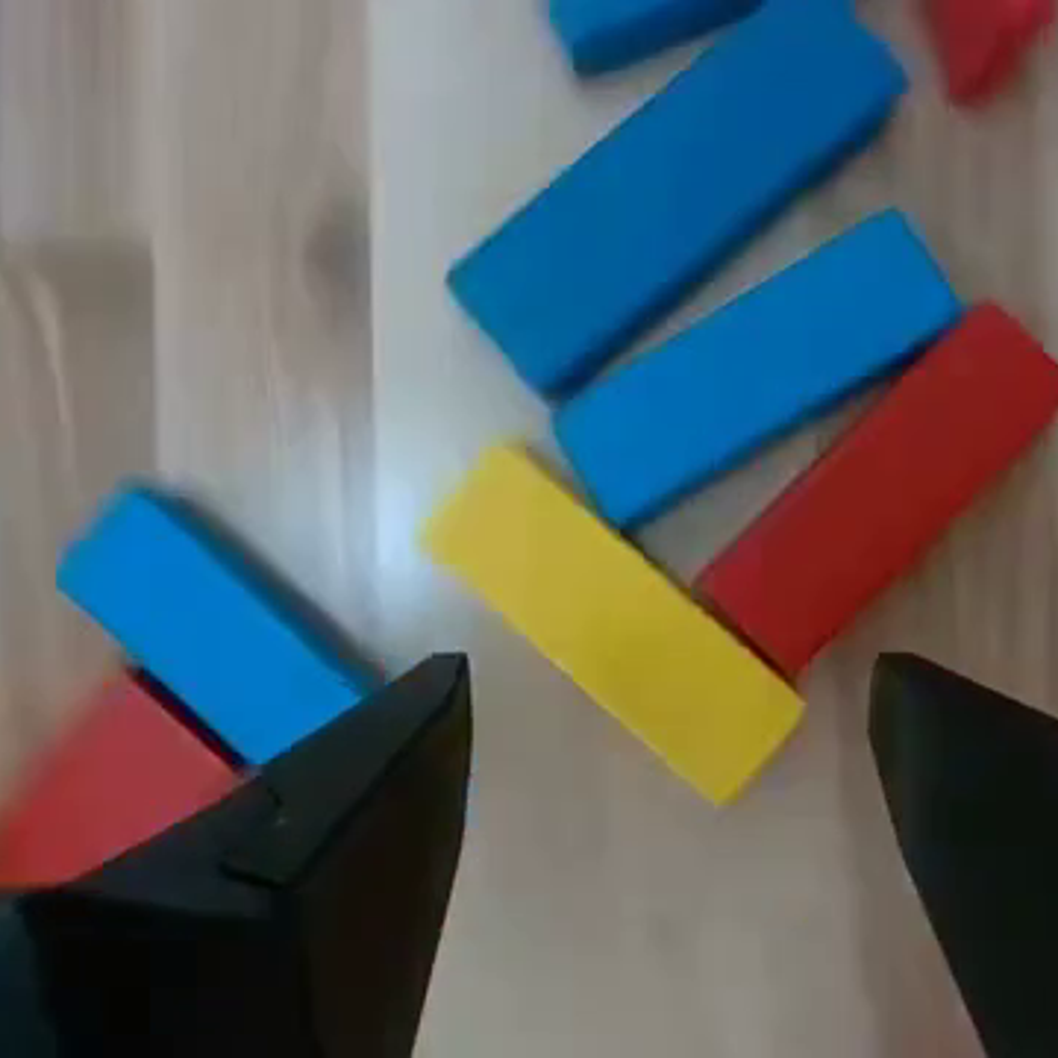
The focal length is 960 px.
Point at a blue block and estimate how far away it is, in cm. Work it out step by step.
Position in the image: (759, 360)
Endpoints: (580, 477), (933, 261)
Span in pixels = √((933 - 580)² + (477 - 261)²) = 414 px
True span ≈ 7.5 cm
Distance = focal length · true span / span in pixels = 960 · 7.5 / 414 = 17.4 cm
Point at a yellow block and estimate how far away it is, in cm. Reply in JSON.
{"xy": [612, 618], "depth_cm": 16.9}
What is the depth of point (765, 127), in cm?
17.3
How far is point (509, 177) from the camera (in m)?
0.188
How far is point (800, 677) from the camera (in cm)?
18.6
